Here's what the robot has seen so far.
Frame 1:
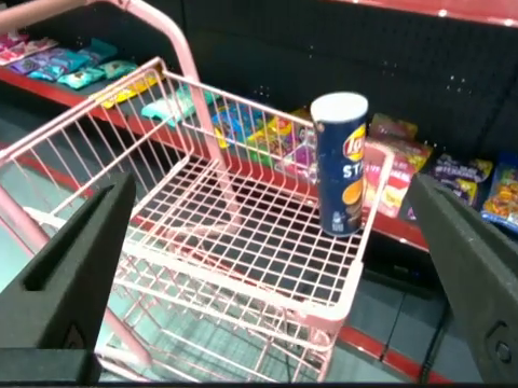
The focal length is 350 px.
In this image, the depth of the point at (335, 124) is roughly 42.8 cm.
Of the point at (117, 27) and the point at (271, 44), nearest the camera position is the point at (271, 44).
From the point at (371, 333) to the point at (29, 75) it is 135.1 cm.
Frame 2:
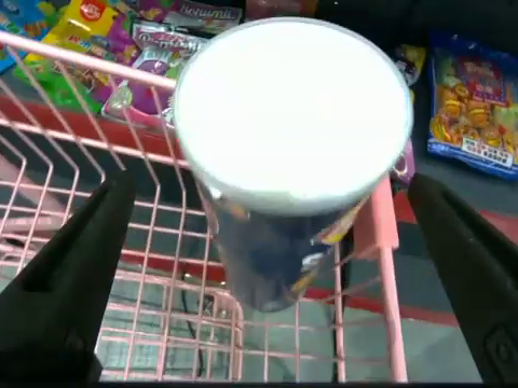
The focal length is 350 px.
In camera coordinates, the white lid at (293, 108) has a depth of 10.7 cm.
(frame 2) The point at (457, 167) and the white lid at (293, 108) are 47.4 cm apart.
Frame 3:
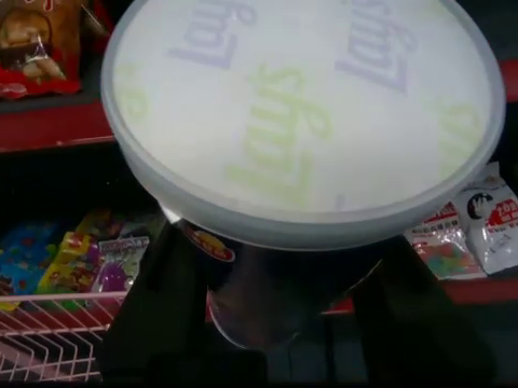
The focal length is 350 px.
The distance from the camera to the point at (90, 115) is 37.5 cm.
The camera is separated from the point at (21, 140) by 38.7 cm.
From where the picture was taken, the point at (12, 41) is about 39.3 cm away.
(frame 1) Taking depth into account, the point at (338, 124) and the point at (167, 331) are 81.6 cm apart.
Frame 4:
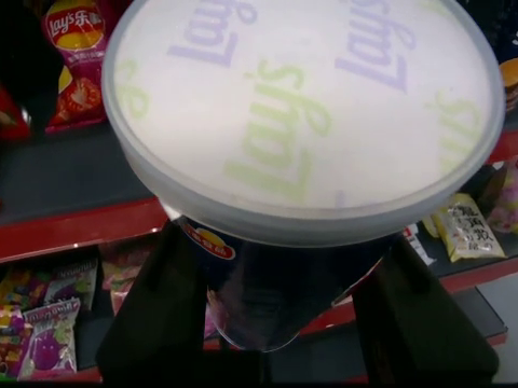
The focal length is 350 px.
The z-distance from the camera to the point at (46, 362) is 63.2 cm.
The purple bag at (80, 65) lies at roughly 45.2 cm from the camera.
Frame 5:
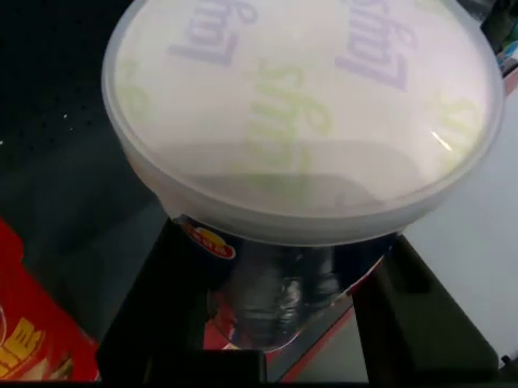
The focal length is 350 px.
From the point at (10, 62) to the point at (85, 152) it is 12.3 cm.
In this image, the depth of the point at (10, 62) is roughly 34.8 cm.
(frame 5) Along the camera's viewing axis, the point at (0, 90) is 35.6 cm out.
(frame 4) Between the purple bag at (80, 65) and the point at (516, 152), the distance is 58.9 cm.
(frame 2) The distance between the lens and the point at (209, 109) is 10.7 cm.
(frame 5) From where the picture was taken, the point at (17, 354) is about 17.0 cm away.
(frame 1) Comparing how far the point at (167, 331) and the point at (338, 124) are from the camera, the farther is the point at (167, 331).
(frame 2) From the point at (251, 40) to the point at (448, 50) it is 56.1 cm.
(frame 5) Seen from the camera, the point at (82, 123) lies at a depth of 43.9 cm.
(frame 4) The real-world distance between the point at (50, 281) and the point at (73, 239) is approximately 49.4 cm.
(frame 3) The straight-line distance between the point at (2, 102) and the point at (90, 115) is 12.2 cm.
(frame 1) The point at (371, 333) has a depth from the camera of 95.7 cm.
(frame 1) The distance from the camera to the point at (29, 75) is 116.5 cm.
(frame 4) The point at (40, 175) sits 41.7 cm from the camera.
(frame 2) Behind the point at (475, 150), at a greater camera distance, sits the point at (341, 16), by 8.4 cm.
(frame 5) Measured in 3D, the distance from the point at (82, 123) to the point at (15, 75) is 9.3 cm.
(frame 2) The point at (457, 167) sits 49.8 cm from the camera.
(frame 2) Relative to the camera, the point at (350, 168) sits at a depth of 10.0 cm.
